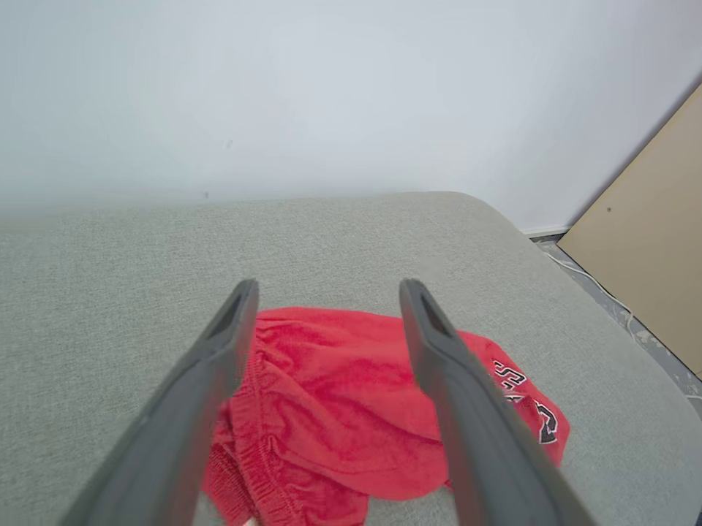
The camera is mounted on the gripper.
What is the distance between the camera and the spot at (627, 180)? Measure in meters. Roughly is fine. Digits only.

1.24

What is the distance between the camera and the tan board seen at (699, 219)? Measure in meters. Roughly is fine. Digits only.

1.13

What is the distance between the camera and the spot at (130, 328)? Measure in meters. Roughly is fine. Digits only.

0.24

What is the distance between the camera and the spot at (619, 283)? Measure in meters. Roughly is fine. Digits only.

1.35

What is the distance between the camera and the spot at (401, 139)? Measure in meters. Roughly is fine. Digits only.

0.64

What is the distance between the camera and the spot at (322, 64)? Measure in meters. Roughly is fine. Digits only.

0.47

